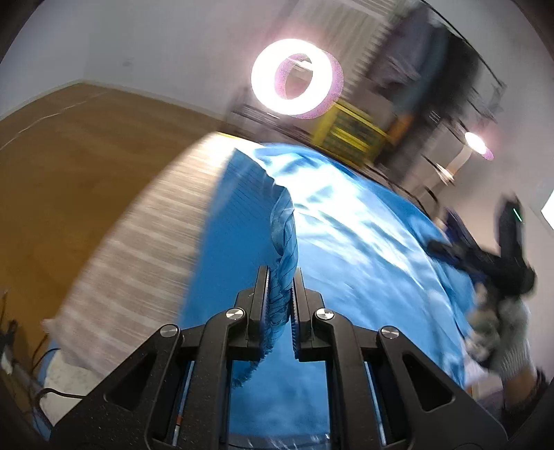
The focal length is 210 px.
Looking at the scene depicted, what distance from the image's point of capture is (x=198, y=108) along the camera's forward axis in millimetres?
1317

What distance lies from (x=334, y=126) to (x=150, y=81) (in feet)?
4.559

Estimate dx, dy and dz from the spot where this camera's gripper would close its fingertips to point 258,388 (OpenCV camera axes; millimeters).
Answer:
(-18, 128, 30)

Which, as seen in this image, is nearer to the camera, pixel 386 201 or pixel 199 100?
pixel 386 201

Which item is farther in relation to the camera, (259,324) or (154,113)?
(154,113)

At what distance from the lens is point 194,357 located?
0.063m

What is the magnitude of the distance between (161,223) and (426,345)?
0.481m

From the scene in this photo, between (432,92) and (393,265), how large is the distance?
2.860ft

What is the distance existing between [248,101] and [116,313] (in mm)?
1231

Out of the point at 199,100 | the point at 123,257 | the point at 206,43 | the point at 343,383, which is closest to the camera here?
the point at 343,383

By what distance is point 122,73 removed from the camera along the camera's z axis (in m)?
1.077

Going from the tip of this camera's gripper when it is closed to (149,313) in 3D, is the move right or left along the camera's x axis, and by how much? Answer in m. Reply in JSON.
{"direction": "left", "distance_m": 0.131}

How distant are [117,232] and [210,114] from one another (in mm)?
1394

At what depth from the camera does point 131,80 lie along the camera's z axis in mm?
1131

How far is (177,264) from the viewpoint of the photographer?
0.233 m

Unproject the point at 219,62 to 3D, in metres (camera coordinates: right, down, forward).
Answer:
(-0.379, -1.057, 1.100)

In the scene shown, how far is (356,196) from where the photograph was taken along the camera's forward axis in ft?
1.765

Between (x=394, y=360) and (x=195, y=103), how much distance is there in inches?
64.78

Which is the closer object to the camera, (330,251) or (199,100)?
(330,251)

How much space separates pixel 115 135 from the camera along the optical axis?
796 mm

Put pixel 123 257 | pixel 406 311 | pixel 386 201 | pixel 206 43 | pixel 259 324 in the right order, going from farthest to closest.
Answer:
pixel 206 43 → pixel 386 201 → pixel 406 311 → pixel 123 257 → pixel 259 324

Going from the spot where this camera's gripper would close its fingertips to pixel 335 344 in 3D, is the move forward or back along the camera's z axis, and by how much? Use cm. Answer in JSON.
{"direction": "back", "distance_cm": 6.9}

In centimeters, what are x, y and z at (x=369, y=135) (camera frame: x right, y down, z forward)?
(48.0, -44.0, 96.9)

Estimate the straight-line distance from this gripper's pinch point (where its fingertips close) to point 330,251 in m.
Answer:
0.234

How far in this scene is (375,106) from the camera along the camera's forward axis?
104.2 cm

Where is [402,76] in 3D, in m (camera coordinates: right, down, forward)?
(0.522, -0.604, 0.625)

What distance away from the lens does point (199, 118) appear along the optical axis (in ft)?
4.132
